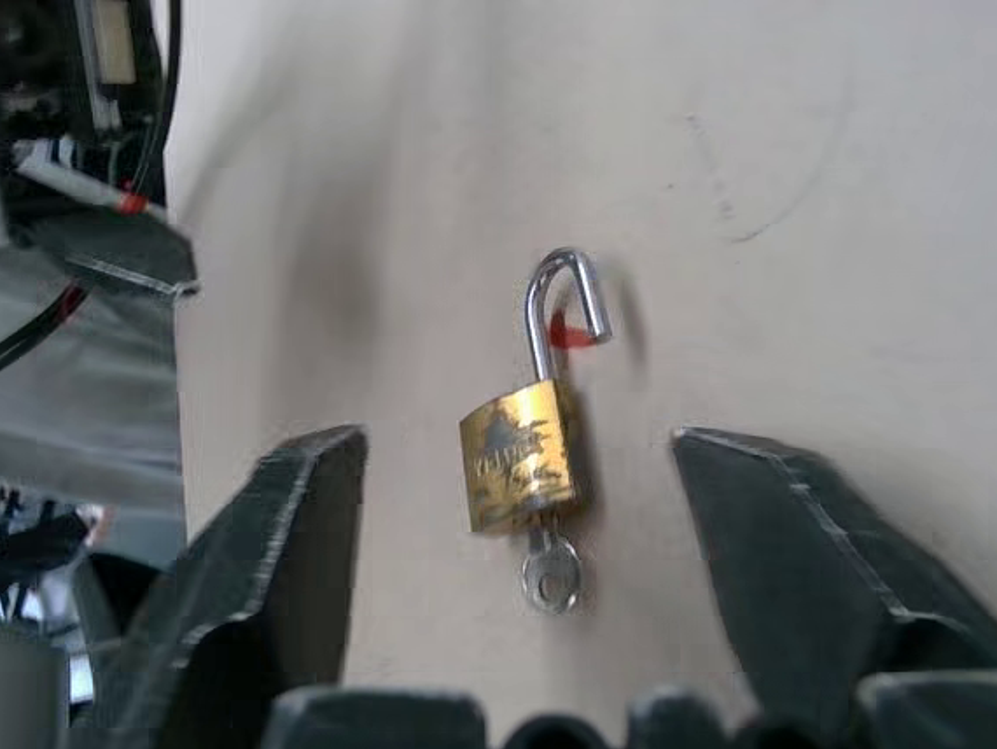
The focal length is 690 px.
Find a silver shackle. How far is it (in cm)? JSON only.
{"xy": [564, 258], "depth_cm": 12.8}
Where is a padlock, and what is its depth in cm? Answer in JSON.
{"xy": [516, 438], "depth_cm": 12.8}
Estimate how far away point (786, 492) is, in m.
0.076
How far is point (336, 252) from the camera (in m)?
0.214
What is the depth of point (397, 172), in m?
0.195
